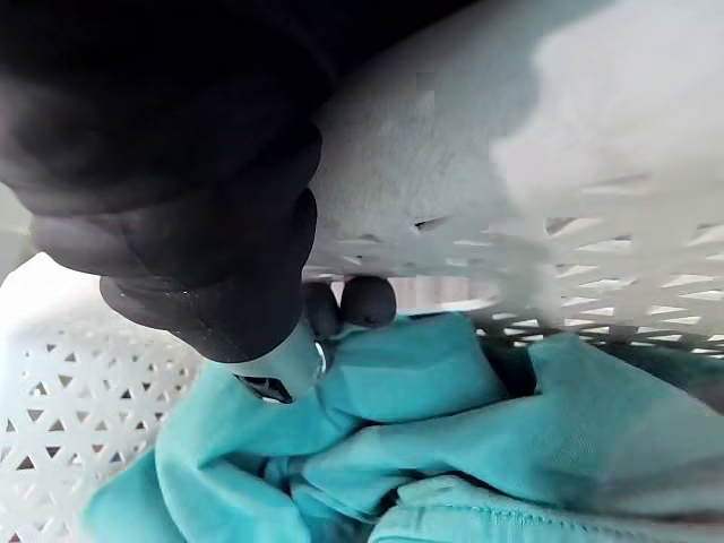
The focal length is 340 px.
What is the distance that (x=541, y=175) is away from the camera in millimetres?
62

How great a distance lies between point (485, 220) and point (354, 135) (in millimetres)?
34

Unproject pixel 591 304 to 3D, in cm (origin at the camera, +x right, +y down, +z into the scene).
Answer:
(7.5, 0.6, 10.8)

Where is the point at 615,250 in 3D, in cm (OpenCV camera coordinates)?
(6.3, -0.8, 8.1)

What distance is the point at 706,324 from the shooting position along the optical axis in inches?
4.18

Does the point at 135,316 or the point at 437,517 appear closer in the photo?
the point at 135,316

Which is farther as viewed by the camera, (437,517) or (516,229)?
(437,517)

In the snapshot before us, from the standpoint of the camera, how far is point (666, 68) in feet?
0.141

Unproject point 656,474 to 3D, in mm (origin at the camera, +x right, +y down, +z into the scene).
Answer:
(84, 52, 93)

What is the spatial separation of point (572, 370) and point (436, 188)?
0.083m

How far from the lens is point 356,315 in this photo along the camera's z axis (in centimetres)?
10.7

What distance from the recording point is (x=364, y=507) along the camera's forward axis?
0.118 metres

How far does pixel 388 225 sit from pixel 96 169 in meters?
0.054

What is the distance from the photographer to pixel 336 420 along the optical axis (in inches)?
5.04

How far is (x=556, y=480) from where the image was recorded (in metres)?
0.097

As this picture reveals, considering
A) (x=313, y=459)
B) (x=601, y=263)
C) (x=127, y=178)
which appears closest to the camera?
(x=127, y=178)

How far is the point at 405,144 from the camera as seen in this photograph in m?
0.062

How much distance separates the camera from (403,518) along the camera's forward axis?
10.4 cm

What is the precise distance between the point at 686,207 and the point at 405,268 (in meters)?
0.061

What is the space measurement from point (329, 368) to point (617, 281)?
0.093 m

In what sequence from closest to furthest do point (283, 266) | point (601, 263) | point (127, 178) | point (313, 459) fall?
point (127, 178) < point (283, 266) < point (601, 263) < point (313, 459)

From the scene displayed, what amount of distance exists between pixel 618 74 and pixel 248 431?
13.0 cm
